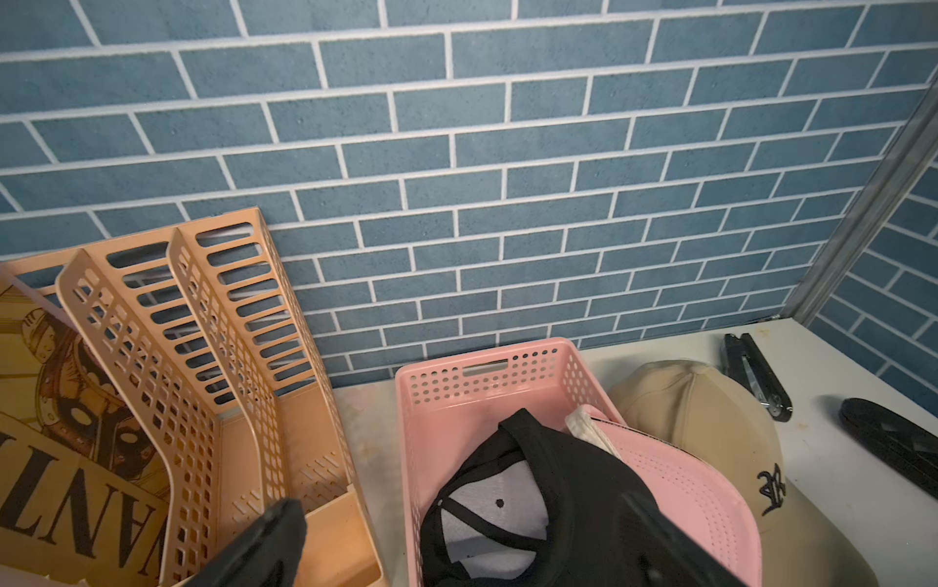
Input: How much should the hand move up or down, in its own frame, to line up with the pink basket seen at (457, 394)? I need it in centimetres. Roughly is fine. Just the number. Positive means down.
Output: 23
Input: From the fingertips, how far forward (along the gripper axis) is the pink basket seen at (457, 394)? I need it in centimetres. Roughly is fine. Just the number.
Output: 32
